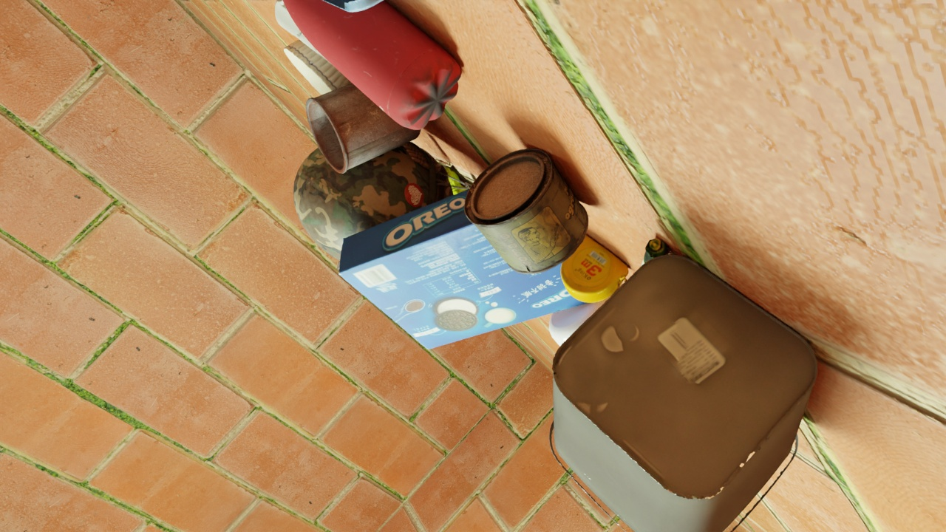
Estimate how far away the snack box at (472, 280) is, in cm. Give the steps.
Opposite edges: (341, 252), (579, 302)
Real size ≈ 28.6 cm
Apparent size = √((579 - 341)² + (302 - 252)²) = 243 px
Focal length ≈ 680 px
Distance from the camera = focal length × real size / apparent size = 680 × 28.6 / 243 = 80.0 cm
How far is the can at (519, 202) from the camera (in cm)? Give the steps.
Opposite edges: (493, 163), (559, 263)
Real size ≈ 11.0 cm
Apparent size = √((559 - 493)² + (263 - 163)²) = 120 px
Distance from the camera = focal length × real size / apparent size = 680 × 11.0 / 120 = 62.3 cm
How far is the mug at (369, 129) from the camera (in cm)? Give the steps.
Opposite edges: (335, 171), (419, 131)
Real size ≈ 11.0 cm
Apparent size = √((419 - 335)² + (171 - 131)²) = 93 px
Distance from the camera = focal length × real size / apparent size = 680 × 11.0 / 93 = 80.4 cm
